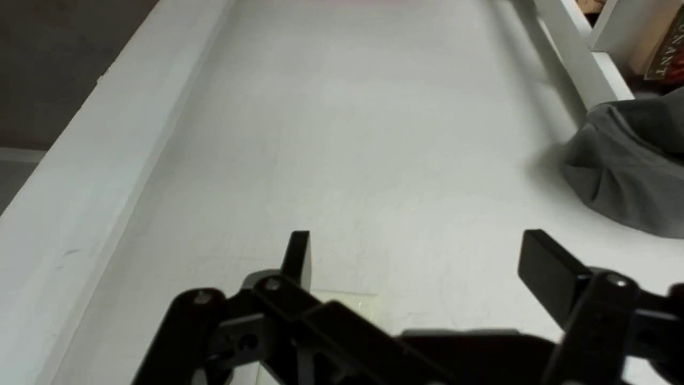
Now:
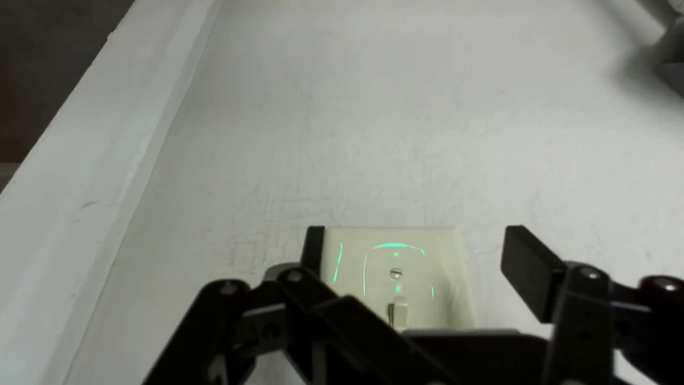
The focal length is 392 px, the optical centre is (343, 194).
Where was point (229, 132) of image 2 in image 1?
[200, 189]
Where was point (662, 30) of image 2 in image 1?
[575, 130]
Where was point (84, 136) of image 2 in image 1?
[70, 183]
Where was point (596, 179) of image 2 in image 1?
[496, 262]
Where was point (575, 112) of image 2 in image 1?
[491, 199]
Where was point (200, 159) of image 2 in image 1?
[172, 213]
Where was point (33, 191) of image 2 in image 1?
[21, 232]
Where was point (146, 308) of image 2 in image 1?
[114, 348]
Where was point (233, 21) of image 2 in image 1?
[215, 76]
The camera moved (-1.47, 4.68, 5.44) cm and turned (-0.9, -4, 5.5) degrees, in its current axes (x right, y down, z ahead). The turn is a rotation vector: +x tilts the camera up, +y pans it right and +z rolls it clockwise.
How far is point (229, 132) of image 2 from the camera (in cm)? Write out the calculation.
In image 1: (200, 189)
Lens distortion: small
Without the rotation = (200, 189) rotated by (0.9, 4, -5.5) degrees = (230, 195)
Parallax in y = 195 - 132 = 63 px
Pixels from centre = 195 - 194 = 1 px
Depth = (focal length · move down - pixels from centre · move ahead) / parallax = (392 · 4.68 - 1 · 5.44) / 63 = (1834.56 - 5.44) / 63 = 1829.12 / 63 = 29.0 cm
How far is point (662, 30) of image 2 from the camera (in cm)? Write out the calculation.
In image 1: (575, 130)
Lens distortion: small
Without the rotation = (575, 130) rotated by (0.9, 4, -5.5) degrees = (606, 96)
Parallax in y = 96 - 30 = 66 px
Pixels from centre = 96 - 194 = -98 px
Depth = (focal length · move down - pixels from centre · move ahead) / parallax = (392 · 4.68 - (-98) · 5.44) / 66 = (1834.56 - (-533.12)) / 66 = 2367.68 / 66 = 35.9 cm
